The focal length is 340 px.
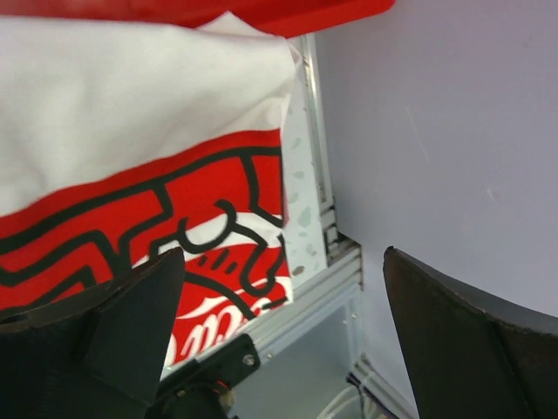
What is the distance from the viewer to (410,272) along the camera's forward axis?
11.7cm

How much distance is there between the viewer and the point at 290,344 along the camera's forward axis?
499mm

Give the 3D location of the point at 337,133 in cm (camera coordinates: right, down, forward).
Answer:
(6.1, -9.7, 40.6)

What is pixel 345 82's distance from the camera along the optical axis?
362mm

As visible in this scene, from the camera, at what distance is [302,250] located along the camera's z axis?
43.8 centimetres

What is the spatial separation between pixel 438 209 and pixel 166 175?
10.56 inches

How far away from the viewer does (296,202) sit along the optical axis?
0.398m

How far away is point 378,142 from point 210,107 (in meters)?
0.223

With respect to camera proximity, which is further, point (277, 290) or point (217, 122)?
point (277, 290)

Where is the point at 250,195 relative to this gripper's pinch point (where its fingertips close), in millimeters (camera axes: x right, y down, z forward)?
(-24, -31, 97)

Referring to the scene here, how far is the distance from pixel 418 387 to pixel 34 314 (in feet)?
0.364

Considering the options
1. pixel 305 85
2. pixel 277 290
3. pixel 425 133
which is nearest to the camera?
pixel 277 290

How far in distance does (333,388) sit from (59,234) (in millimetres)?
600

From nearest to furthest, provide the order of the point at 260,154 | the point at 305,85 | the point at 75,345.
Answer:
1. the point at 75,345
2. the point at 260,154
3. the point at 305,85

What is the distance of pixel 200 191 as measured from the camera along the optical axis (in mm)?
222

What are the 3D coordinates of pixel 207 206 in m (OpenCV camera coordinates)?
(-0.052, -0.006, 0.230)

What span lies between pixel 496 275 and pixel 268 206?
0.236 metres

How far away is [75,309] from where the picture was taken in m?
0.080

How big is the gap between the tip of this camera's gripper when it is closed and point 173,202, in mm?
97

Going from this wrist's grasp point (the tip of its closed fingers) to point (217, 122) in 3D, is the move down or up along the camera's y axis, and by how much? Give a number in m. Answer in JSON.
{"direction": "up", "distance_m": 0.073}

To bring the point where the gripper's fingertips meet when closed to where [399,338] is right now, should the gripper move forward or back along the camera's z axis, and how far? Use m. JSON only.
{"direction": "back", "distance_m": 0.020}

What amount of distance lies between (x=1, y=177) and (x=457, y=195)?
13.17 inches

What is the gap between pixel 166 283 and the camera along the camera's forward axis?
0.412ft

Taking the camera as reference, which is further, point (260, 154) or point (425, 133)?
point (425, 133)

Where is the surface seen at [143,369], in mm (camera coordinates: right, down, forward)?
(-44, 48, 106)

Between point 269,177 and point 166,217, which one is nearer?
point 166,217

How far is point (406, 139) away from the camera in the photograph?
0.336 meters
